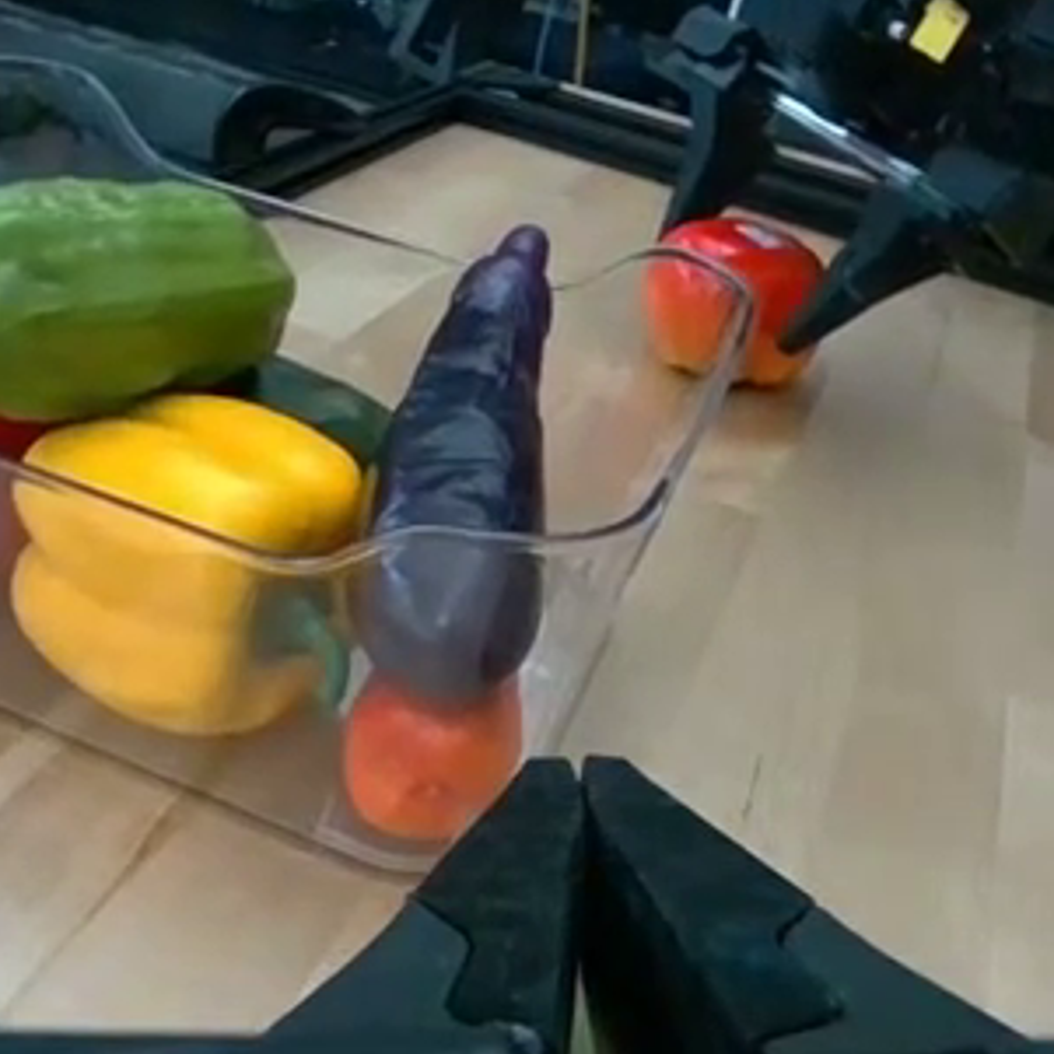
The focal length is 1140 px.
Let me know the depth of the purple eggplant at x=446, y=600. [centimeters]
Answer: 22.3 cm
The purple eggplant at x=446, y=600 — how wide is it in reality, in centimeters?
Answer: 3.7 cm
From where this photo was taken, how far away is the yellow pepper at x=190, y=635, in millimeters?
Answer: 242 mm
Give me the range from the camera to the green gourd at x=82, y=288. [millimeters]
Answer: 237 mm
